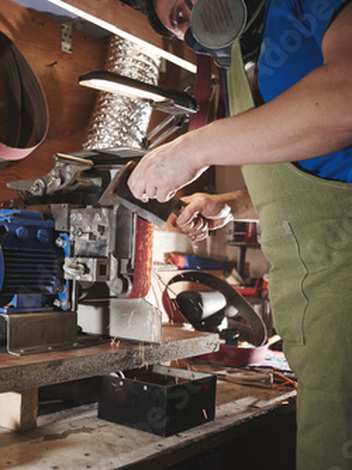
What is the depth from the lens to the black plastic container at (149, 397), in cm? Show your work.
Edge pixels: (99, 390), (215, 409)
Physical size parallel to the image plane ≈ 29.2 cm
Apparent size = sqrt((215 - 99)^2 + (409 - 390)^2) = 118 px
Focal length ≈ 500 px
Distance = focal length * physical size / apparent size = 500 * 29.2 / 118 = 123.7 cm
